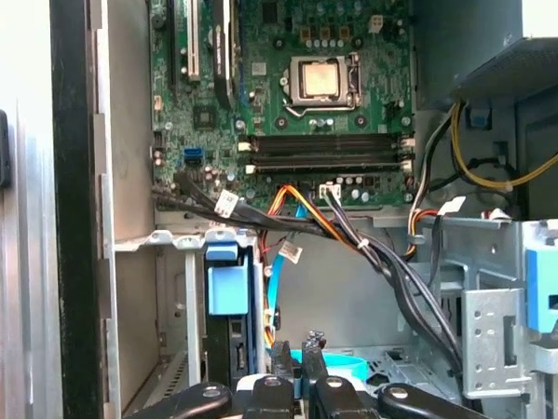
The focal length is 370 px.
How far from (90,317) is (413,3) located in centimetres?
37.6

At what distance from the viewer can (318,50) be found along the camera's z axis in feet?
1.136

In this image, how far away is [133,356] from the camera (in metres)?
0.273

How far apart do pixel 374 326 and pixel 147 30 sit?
1.178 feet

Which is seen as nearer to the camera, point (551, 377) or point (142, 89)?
point (551, 377)

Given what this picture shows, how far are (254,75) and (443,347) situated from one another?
0.894ft

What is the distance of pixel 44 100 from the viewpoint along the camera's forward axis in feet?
1.153

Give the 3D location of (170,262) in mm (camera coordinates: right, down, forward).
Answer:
(-106, 51, 355)

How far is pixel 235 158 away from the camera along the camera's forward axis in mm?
342

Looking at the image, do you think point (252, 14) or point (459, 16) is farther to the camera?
point (252, 14)

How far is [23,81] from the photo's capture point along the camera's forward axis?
350mm

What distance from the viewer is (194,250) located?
0.206 meters

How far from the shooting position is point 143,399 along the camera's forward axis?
0.861 feet

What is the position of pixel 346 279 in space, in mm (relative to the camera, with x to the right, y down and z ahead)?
(67, 70, 368)

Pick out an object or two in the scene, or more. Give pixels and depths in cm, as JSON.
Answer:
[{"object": "disk", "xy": [226, 287], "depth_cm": 20.4}]

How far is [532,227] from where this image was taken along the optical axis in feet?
0.675

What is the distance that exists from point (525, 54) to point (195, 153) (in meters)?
0.258
